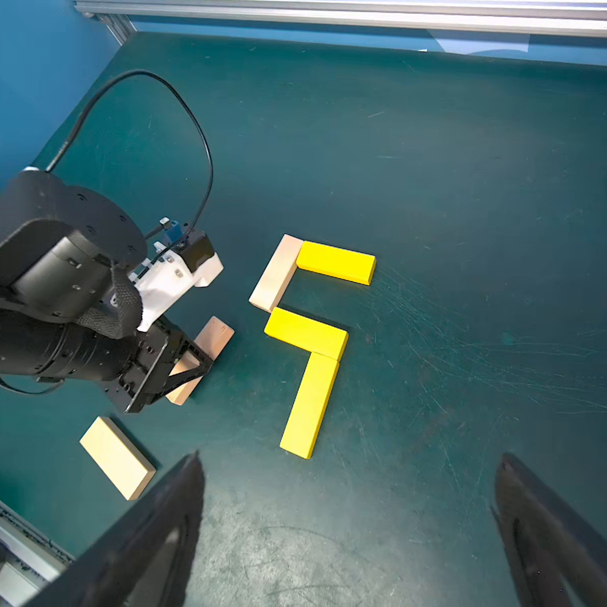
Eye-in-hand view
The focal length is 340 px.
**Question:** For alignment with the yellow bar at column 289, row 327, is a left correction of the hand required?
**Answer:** yep

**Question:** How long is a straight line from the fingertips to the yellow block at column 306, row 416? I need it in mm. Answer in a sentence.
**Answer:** The gap between the jaw tips and the yellow block at column 306, row 416 is about 259 mm.

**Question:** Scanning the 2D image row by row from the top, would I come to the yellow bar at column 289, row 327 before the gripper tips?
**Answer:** Yep.

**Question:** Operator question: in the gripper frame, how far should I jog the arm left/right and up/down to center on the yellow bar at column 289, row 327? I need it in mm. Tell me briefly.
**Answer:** You'd move 60 mm to the left and 115 mm down.

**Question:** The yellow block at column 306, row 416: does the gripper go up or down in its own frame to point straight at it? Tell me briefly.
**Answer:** Shift down.

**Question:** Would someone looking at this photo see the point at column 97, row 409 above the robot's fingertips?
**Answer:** Yep.

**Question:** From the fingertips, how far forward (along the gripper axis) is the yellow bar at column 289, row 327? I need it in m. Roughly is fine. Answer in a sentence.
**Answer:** For the fingertips to be even with the yellow bar at column 289, row 327, the arm must advance 0.26 m.

